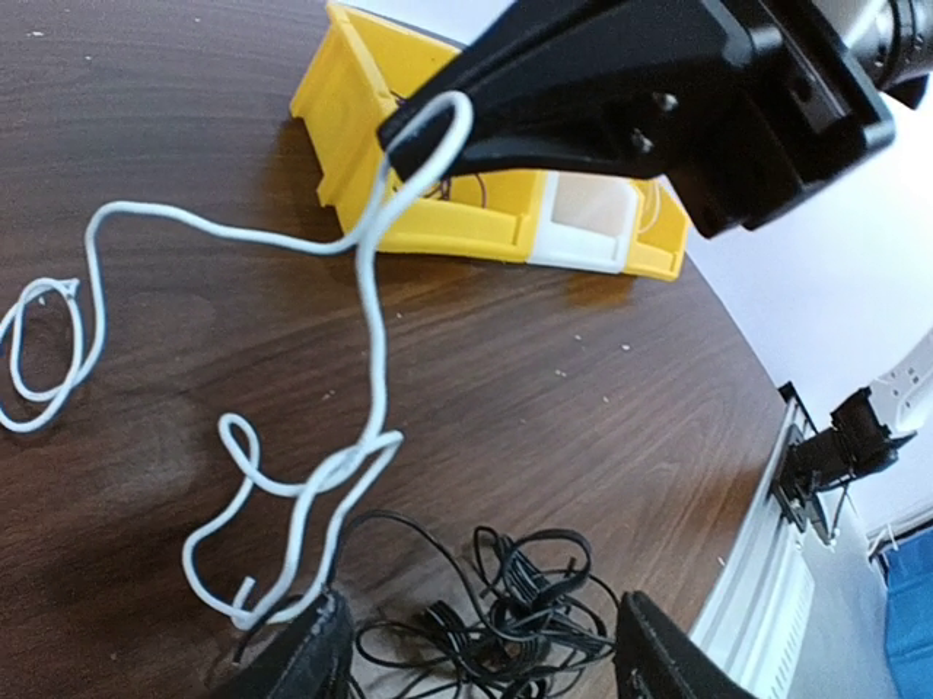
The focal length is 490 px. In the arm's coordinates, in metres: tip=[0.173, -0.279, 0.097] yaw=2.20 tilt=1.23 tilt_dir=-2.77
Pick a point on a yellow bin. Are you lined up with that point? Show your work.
Yellow bin: at (371, 61)
Going straight down, the gripper lands at: (341, 650)
Error right in the picture ≈ -0.076 m (as if seen from straight overhead; perspective puts the point's pixel right of the landing spot)
Error up in the picture ≈ 0.246 m
Picture right, in the arm's axes = (cos(yaw), sin(yaw)) = (cos(2.20), sin(2.20)) = (-0.589, 0.808)
Picture up, in the arm's axes = (-sin(yaw), cos(yaw)) = (-0.808, -0.589)
Move = error right × picture right + error up × picture up = -0.076 × (-0.589, 0.808) + 0.246 × (-0.808, -0.589) = (-0.154, -0.206) m
Goal = tip + move = (0.173, -0.279) + (-0.154, -0.206) = (0.019, -0.485) m
Length of the move = √((-0.154)² + (-0.206)²) = 0.257 m
Lined up (within 0.02 m)? 0.257 ≥ 0.02, so no
